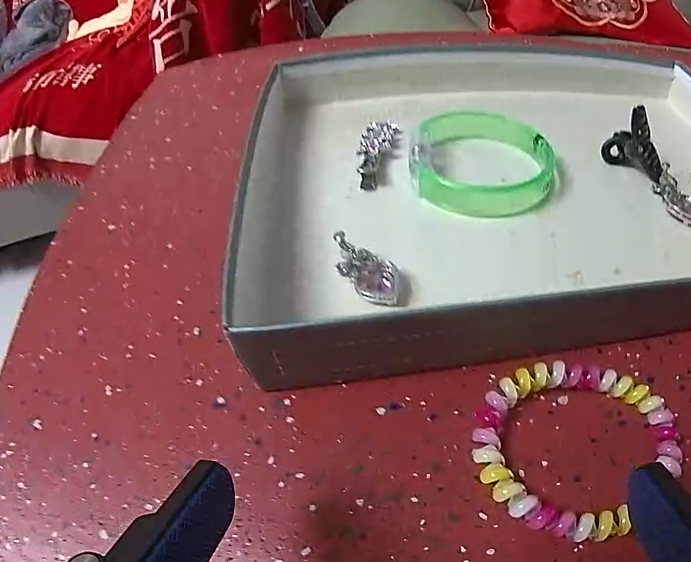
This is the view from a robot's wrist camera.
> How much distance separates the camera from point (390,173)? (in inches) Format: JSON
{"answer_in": 9.3}
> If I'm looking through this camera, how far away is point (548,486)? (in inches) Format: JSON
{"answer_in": 5.0}
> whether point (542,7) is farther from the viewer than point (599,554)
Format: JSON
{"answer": true}
